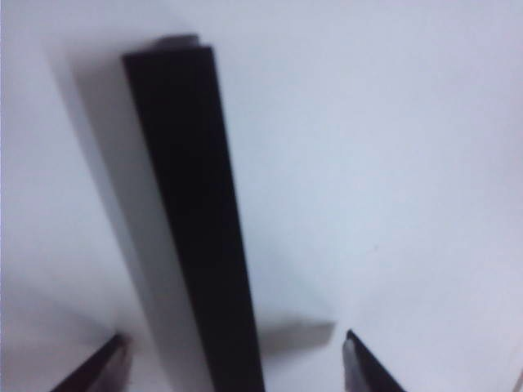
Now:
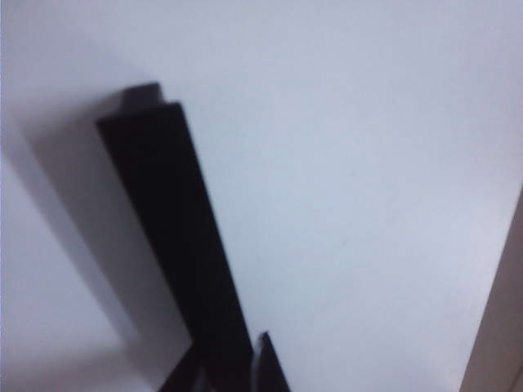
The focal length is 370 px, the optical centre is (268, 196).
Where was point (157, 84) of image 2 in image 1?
moved
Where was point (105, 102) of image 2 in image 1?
moved
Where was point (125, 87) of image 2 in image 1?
moved
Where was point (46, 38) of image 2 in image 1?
out of view
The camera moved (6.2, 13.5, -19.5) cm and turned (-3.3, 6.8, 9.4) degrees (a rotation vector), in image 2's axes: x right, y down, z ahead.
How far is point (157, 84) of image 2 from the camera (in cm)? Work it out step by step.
Match in image 1: it moved, so can't triangulate
Depth ≈ 6.8 cm
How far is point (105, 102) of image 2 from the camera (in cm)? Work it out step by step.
Match in image 1: it moved, so can't triangulate
Depth ≈ 6.9 cm
